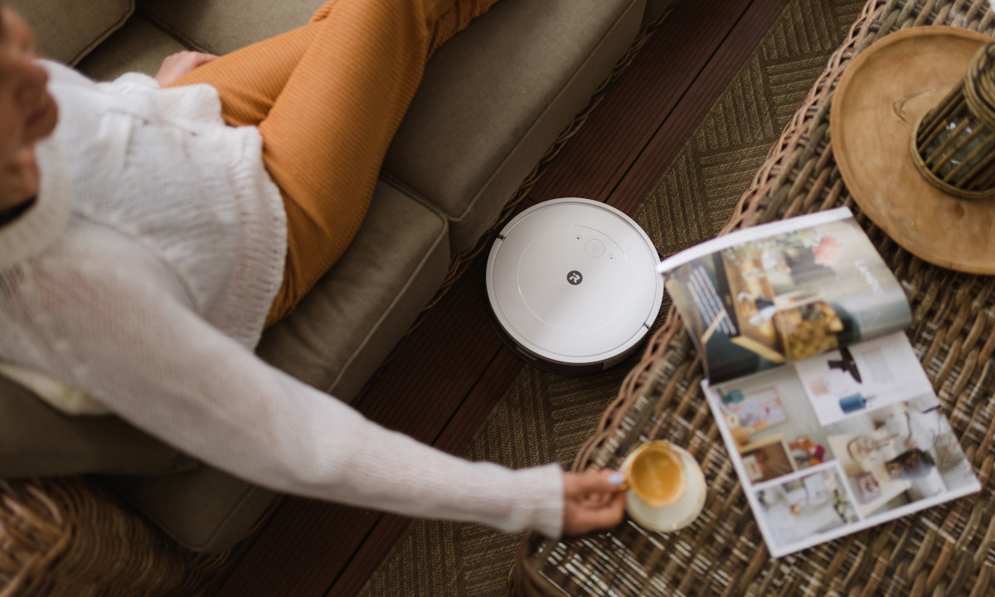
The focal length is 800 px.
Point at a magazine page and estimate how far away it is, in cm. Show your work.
Position in the image: (839, 444)
Edges: (727, 448), (954, 436)
Span in the image = sqrt((954 - 727)^2 + (448 - 436)^2) = 227 px
Real span ≈ 28.7 cm
Depth = focal length * real span / span in the image = 800 * 28.7 / 227 = 101.1 cm
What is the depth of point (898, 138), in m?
1.107
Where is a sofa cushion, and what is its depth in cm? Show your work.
Position in the image: (317, 359)
Edges: (170, 536), (433, 213)
Span in the image = sqrt((433 - 170)^2 + (536 - 213)^2) = 417 px
Real span ≈ 59.1 cm
Depth = focal length * real span / span in the image = 800 * 59.1 / 417 = 113.4 cm
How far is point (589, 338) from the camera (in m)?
1.362
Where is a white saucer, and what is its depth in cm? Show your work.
Position in the image: (675, 509)
Edges: (638, 522), (703, 477)
Span in the image = sqrt((703 - 638)^2 + (522 - 477)^2) = 79 px
Real span ≈ 9.8 cm
Depth = focal length * real span / span in the image = 800 * 9.8 / 79 = 99.2 cm
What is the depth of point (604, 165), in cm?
163.6
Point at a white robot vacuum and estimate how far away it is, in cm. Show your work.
Position in the image: (574, 285)
Edges: (508, 224), (638, 345)
Span in the image = sqrt((638 - 508)^2 + (345 - 224)^2) = 178 px
Real span ≈ 30.8 cm
Depth = focal length * real span / span in the image = 800 * 30.8 / 178 = 138.4 cm
